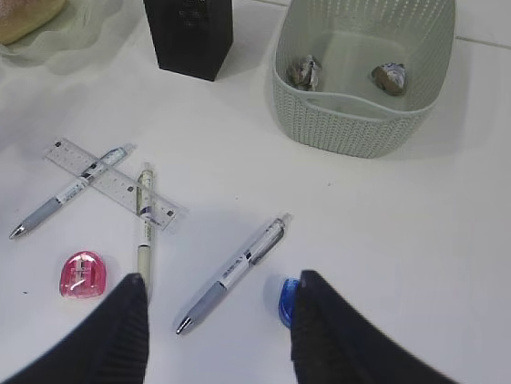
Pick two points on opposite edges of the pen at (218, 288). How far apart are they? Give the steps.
Actual span ≈ 15.2 cm
Edge pixels: (176, 333), (290, 215)
Apparent span = √((290 − 176)² + (333 − 215)²) = 164 px
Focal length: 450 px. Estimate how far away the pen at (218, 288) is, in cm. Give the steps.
Distance from the camera = focal length × actual span ÷ apparent span = 450 × 15.2 ÷ 164 = 41.7 cm
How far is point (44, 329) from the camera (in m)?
0.39
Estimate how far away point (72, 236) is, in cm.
43.5
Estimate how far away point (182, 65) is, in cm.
52.2
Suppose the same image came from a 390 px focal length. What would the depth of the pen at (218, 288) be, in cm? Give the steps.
Distance from the camera = focal length × actual span ÷ apparent span = 390 × 15.2 ÷ 164 = 36.1 cm
